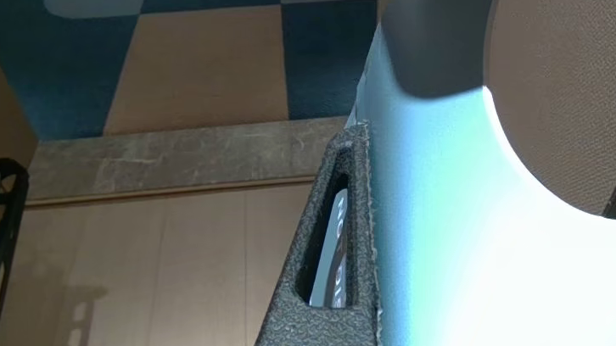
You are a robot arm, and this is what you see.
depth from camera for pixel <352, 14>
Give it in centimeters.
Looks like 200.5 cm.
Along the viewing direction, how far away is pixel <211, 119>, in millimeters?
That's 1627 mm.
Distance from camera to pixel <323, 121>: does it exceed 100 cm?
yep
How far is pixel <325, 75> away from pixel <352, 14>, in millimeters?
379 mm
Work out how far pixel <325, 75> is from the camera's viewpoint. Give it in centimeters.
Approximately 175.7 cm.
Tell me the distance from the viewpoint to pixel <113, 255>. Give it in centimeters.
Somewhere near 130.2 cm.
